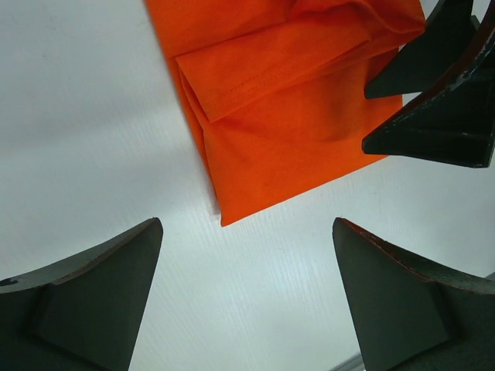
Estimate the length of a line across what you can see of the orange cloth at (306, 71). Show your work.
Actual span ≈ 19.8 cm
Edges: (185, 113), (421, 32)
Span in the image = √((421 − 185)² + (113 − 32)²) = 250 px
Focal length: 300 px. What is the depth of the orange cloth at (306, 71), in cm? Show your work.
Distance from the camera = focal length × actual span ÷ span in the image = 300 × 19.8 ÷ 250 = 23.8 cm
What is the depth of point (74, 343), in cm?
7.7
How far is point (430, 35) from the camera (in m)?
0.241
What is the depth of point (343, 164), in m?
0.295
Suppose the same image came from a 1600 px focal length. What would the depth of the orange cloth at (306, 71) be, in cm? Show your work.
Distance from the camera = focal length × actual span ÷ span in the image = 1600 × 19.8 ÷ 250 = 126.7 cm
